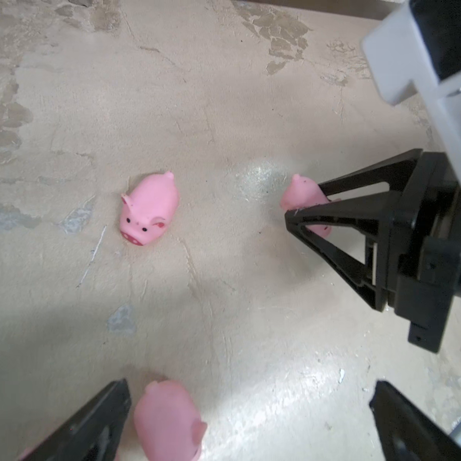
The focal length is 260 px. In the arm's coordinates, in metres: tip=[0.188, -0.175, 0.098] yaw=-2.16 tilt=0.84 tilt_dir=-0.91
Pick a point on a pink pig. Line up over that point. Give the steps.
Pink pig: pixel (151, 204)
Spot straight below the gripper: (203, 345)
Error right in the image ≈ -0.042 m
Error up in the image ≈ 0.083 m
Image right, in the arm's axes = (cos(yaw), sin(yaw)) = (cos(-2.16), sin(-2.16)) = (-0.556, -0.831)
Image up, in the arm's axes = (-sin(yaw), cos(yaw)) = (0.831, -0.556)
Move = error right × image right + error up × image up = -0.042 × (-0.556, -0.831) + 0.083 × (0.831, -0.556) = (0.092, -0.011) m
Target = tip + move = (0.188, -0.175) + (0.092, -0.011) = (0.280, -0.186) m
Distance to move = √(0.092² + (-0.011)²) = 0.093 m
Already lined up (within 0.02 m)? 0.093 ≥ 0.02, so no
